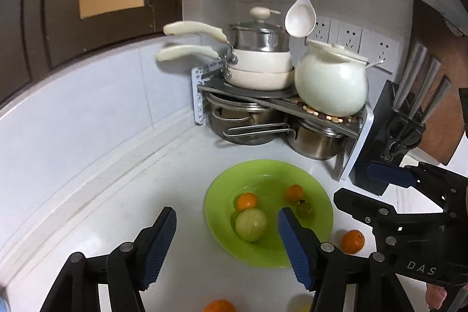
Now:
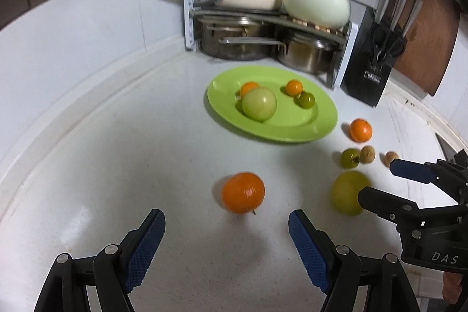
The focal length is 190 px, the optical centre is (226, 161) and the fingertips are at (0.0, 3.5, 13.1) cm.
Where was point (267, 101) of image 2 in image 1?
[258, 226]
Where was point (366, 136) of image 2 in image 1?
[357, 247]
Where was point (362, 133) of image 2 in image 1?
[353, 245]
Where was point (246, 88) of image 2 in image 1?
[242, 202]
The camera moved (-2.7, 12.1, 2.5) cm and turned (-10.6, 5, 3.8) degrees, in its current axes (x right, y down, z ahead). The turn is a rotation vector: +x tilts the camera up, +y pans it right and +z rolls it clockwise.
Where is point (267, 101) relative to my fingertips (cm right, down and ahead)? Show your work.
Match in image 1: (258, 226)
Lens distortion: too large to triangulate
Depth by eye ≈ 24.0 cm
Right of the camera ≈ 5.4 cm
Down from the camera ≈ -7.9 cm
From the fingertips = (right, down, depth) − fingertips = (5.4, -7.9, 24.0) − (0.0, 3.5, 13.1) = (5.4, -11.4, 10.9) cm
Is that point where the fingertips would close? no
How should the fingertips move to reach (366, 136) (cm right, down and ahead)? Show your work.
Match in image 1: (357, 247)
Lens distortion: too large to triangulate
Depth by eye ≈ 23.8 cm
Right of the camera ≈ 22.0 cm
Down from the camera ≈ -3.9 cm
From the fingertips = (right, down, depth) − fingertips = (22.0, -3.9, 23.8) − (0.0, 3.5, 13.1) = (22.0, -7.4, 10.7) cm
Is that point where the fingertips would close? no
